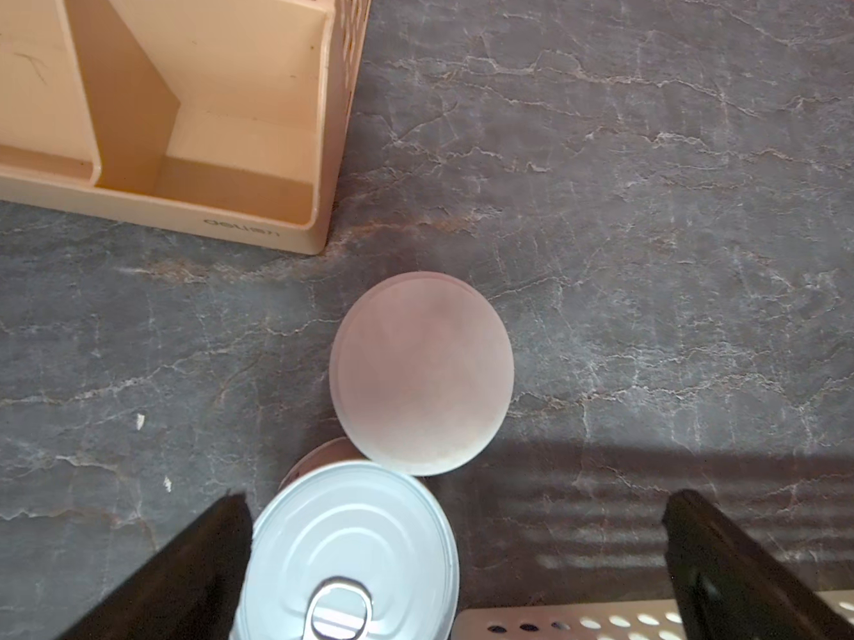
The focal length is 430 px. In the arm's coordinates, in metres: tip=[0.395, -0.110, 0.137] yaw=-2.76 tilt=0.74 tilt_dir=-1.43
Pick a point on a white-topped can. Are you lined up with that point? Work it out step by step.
White-topped can: at (353, 556)
Going straight down, the gripper lands at: (423, 469)
Error right in the image ≈ -0.022 m
Error up in the image ≈ -0.028 m
Image right, in the arm's axes = (cos(yaw), sin(yaw)) = (cos(-2.76), sin(-2.76)) = (-0.928, -0.372)
Image up, in the arm's axes = (-sin(yaw), cos(yaw)) = (0.372, -0.928)
Move = error right · image right + error up · image up = -0.022 · (-0.928, -0.372) + (-0.028) · (0.372, -0.928) = (0.010, 0.034) m
New position = tip + move = (0.395, -0.110) + (0.010, 0.034) = (0.405, -0.076) m
Distance to move = √(0.010² + 0.034²) = 0.035 m
Lined up (within 0.02 m)? 0.035 ≥ 0.02, so no
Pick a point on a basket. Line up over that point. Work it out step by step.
Basket: at (16, 15)
Going straight down, the gripper lands at: (423, 469)
Error right in the image ≈ -0.162 m
Error up in the image ≈ 0.158 m
Image right, in the arm's axes = (cos(yaw), sin(yaw)) = (cos(-2.76), sin(-2.76)) = (-0.928, -0.372)
Image up, in the arm's axes = (-sin(yaw), cos(yaw)) = (0.372, -0.928)
Move = error right · image right + error up · image up = -0.162 · (-0.928, -0.372) + 0.158 · (0.372, -0.928) = (0.209, -0.086) m
New position = tip + move = (0.395, -0.110) + (0.209, -0.086) = (0.604, -0.196) m
Distance to move = √(0.209² + (-0.086)²) = 0.226 m
Lined up already (within 0.02 m)? 0.226 ≥ 0.02, so no
